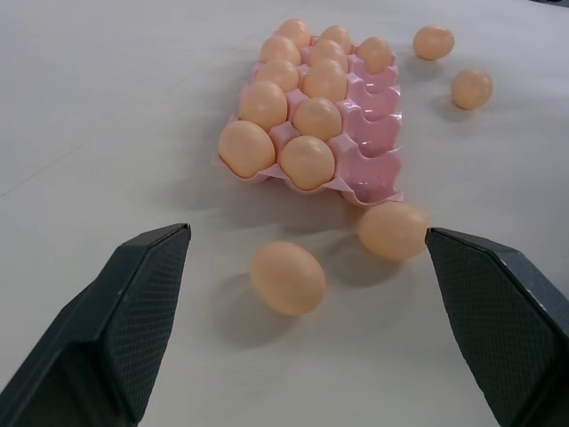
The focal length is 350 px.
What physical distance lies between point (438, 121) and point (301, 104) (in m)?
0.175

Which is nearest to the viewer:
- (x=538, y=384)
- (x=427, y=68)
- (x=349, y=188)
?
(x=538, y=384)

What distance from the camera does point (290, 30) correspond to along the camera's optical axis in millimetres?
359

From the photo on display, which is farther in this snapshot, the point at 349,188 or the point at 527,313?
the point at 349,188

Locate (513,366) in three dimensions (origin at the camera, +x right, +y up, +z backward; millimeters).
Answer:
(43, -28, -65)

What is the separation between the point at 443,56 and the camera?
0.425m

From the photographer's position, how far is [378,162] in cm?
26.3

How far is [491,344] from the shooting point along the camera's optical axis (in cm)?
7.1

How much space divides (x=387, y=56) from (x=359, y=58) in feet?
0.089

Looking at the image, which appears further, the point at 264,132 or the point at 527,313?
the point at 264,132

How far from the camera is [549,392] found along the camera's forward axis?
0.195ft

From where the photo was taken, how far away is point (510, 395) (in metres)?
0.066

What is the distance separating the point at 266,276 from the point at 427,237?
98 millimetres

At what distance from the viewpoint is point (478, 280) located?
7.6 centimetres

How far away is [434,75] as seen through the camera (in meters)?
0.419

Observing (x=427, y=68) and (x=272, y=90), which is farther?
(x=427, y=68)

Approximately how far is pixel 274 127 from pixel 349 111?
63 millimetres

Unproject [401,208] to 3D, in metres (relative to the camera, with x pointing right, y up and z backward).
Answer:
(0.073, 0.004, -0.218)

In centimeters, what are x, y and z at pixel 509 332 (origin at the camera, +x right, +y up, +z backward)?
(4.3, -2.2, -6.6)

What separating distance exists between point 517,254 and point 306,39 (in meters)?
0.349

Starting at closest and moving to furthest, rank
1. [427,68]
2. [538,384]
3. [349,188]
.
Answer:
[538,384]
[349,188]
[427,68]

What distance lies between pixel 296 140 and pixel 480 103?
230 millimetres

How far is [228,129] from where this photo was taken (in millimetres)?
258
